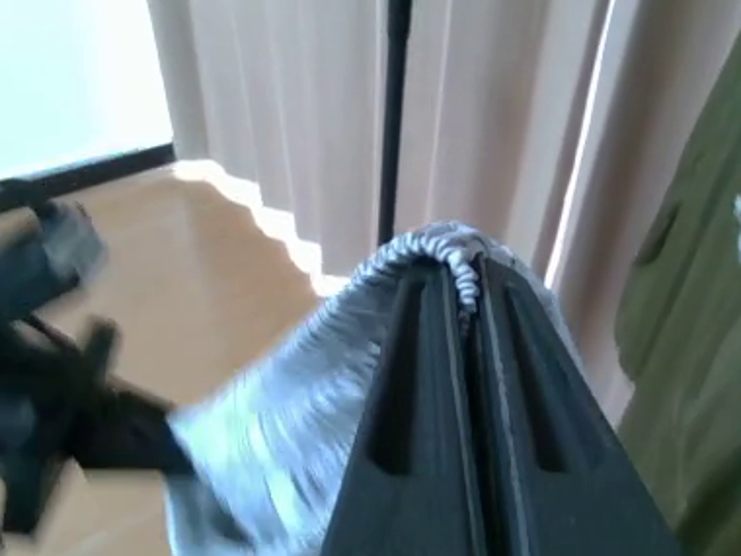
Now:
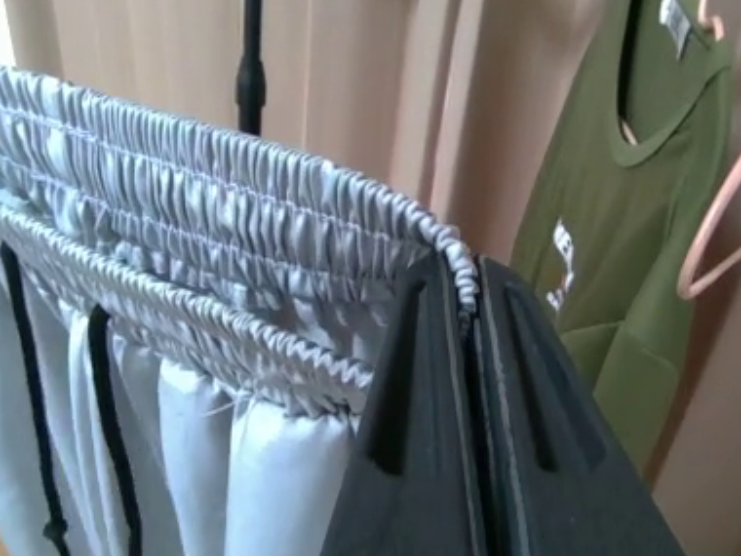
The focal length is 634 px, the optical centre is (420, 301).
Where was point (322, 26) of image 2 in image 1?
out of view
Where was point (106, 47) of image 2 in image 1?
out of view
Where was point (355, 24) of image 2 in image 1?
out of view
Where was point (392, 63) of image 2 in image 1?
out of view
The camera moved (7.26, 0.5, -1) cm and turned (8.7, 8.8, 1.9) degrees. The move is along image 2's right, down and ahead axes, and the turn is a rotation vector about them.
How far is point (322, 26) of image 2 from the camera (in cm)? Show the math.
Same point in image 1: out of view, so can't triangulate
Estimated depth ≈ 75.5 cm
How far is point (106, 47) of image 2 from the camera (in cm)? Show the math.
Same point in image 1: out of view, so can't triangulate
Estimated depth ≈ 104.1 cm
